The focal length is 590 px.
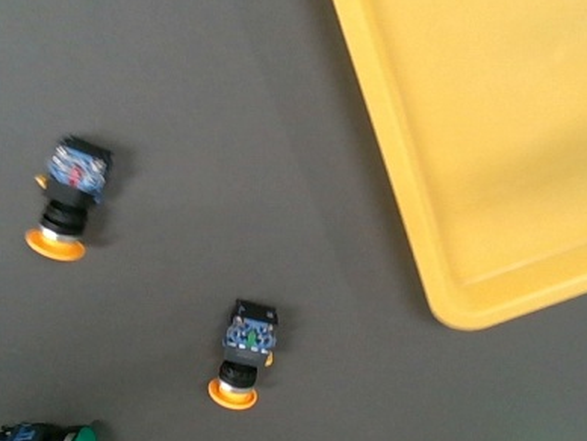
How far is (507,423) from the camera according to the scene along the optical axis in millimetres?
511

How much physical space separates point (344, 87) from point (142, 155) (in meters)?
0.14

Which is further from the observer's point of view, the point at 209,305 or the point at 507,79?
the point at 209,305

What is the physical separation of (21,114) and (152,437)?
28.2cm

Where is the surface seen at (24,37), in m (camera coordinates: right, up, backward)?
(-0.170, 0.115, -0.369)

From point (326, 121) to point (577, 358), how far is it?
0.30 meters

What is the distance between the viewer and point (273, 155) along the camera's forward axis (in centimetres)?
41.0

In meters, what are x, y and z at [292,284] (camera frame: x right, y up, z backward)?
(-0.001, -0.049, -0.446)

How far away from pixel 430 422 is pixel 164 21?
38.4cm

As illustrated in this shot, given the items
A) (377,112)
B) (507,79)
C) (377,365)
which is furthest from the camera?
(377,365)

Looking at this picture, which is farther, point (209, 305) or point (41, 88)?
point (209, 305)

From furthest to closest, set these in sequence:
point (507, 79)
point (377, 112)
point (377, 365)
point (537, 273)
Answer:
1. point (377, 365)
2. point (537, 273)
3. point (507, 79)
4. point (377, 112)

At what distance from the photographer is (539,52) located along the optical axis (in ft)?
1.31

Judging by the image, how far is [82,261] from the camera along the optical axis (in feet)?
1.39

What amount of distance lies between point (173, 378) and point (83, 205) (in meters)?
0.17

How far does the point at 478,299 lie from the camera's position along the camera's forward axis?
0.44m

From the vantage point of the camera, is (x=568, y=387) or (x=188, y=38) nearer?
(x=188, y=38)

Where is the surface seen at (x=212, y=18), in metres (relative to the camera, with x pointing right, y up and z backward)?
(-0.051, 0.126, -0.375)

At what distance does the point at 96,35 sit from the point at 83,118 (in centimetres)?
5.4

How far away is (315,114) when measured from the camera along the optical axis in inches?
15.82

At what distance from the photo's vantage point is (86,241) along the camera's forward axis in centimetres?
42.0

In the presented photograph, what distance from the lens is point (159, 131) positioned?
1.303 ft

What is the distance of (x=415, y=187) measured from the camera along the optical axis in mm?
396
